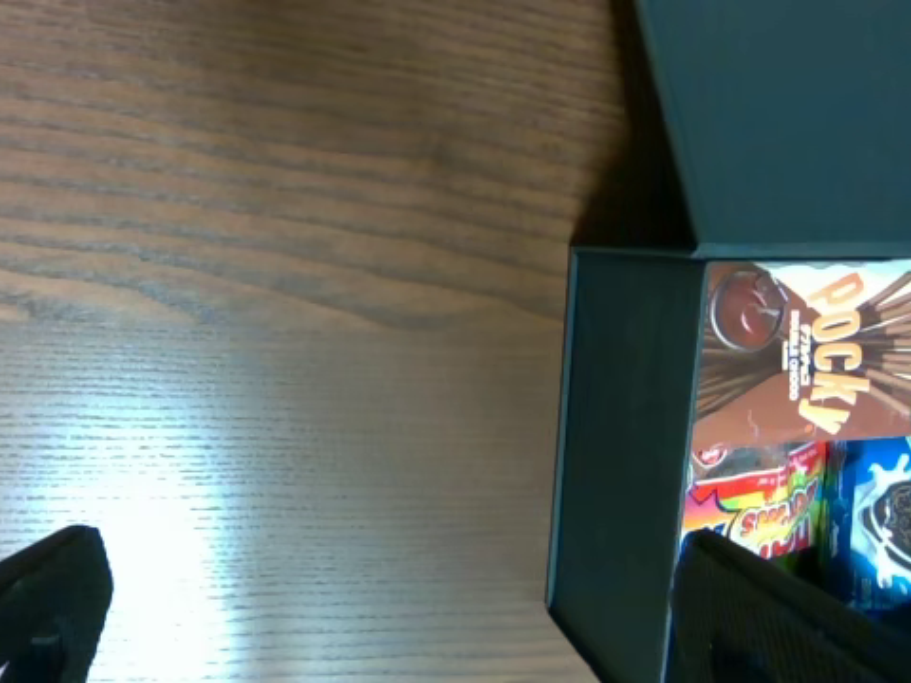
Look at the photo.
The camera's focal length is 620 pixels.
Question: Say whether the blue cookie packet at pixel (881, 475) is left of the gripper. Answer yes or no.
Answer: No.

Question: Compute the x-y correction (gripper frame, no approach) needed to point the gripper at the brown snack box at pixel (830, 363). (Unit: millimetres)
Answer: You'd move 176 millimetres to the right and 42 millimetres down.

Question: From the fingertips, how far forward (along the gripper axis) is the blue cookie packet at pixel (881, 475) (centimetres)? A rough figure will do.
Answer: That'd be 16 centimetres.

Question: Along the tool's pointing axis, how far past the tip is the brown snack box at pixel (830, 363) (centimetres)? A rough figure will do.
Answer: It's 14 centimetres.

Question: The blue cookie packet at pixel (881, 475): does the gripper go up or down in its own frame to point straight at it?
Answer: It's down in the gripper's frame.

